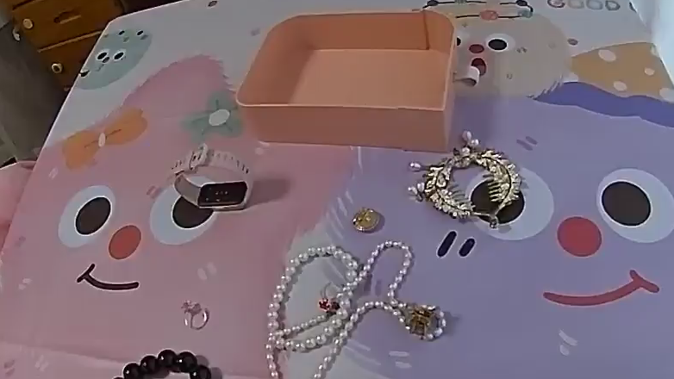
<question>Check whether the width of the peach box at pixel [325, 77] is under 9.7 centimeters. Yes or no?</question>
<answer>No.</answer>
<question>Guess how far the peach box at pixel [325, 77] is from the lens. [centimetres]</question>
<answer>47.7 centimeters.</answer>
